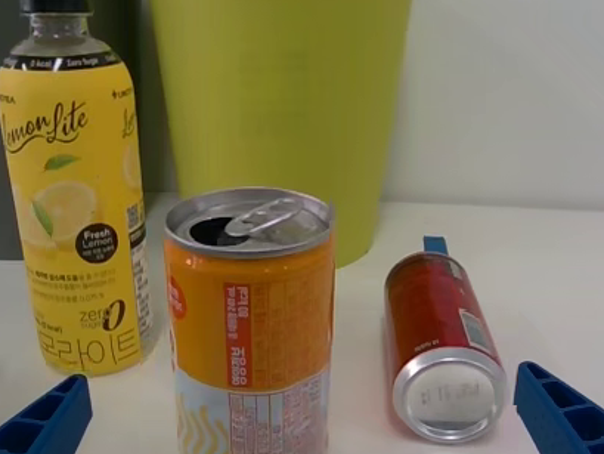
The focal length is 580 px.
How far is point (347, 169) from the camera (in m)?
0.411
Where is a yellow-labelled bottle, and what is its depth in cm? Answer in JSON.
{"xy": [74, 172], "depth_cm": 27.0}
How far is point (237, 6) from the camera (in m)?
0.346
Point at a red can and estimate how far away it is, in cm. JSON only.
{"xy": [439, 346], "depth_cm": 25.6}
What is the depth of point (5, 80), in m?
0.259
